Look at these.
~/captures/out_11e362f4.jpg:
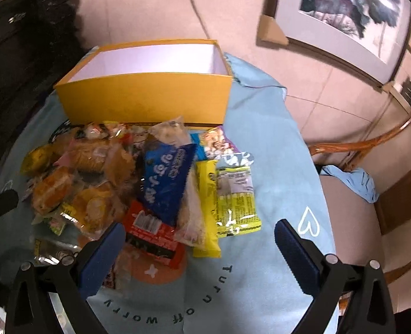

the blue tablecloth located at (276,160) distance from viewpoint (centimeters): 30.6
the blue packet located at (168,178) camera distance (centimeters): 19.2
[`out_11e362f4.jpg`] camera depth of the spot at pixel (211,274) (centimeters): 19.4
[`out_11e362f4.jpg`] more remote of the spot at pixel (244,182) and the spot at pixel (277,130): spot at pixel (277,130)
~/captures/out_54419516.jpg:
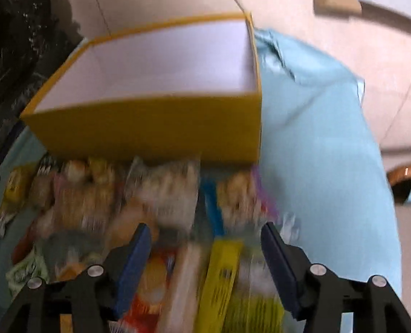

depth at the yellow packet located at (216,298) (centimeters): 16.6
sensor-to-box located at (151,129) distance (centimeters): 22.6
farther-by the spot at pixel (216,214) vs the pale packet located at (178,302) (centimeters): 7.8
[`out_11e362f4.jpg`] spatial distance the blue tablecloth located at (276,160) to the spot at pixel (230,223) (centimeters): 15.1
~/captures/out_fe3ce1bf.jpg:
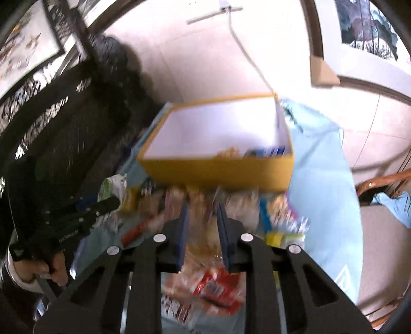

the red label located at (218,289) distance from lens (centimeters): 20.0
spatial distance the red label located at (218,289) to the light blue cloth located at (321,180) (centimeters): 30.7
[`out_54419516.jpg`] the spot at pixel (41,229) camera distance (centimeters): 23.8
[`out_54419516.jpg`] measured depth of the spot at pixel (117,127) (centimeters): 22.9
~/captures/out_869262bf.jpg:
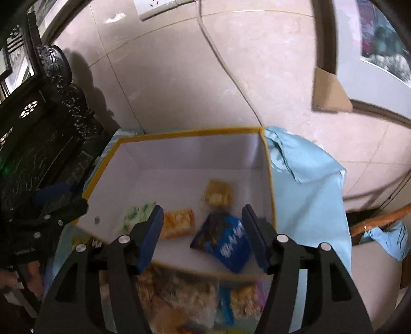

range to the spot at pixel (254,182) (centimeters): 31.7
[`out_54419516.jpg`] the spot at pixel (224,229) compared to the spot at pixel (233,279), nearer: spot at pixel (233,279)
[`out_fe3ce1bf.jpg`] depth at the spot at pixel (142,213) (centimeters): 37.3
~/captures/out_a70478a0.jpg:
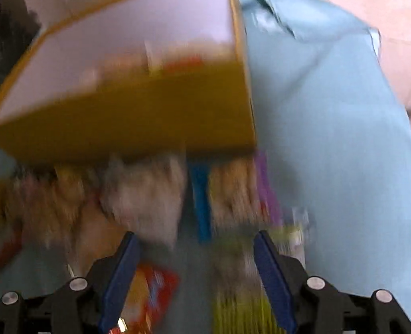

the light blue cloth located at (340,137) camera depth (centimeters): 21.7
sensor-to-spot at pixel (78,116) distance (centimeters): 18.5
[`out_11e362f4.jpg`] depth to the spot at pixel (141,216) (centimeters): 19.7
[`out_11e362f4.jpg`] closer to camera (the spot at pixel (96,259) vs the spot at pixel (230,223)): spot at pixel (96,259)
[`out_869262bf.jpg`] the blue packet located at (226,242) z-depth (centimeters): 21.4
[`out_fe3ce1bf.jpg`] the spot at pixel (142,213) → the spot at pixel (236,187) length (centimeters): 24.3
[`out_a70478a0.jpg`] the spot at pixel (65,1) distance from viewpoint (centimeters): 36.4
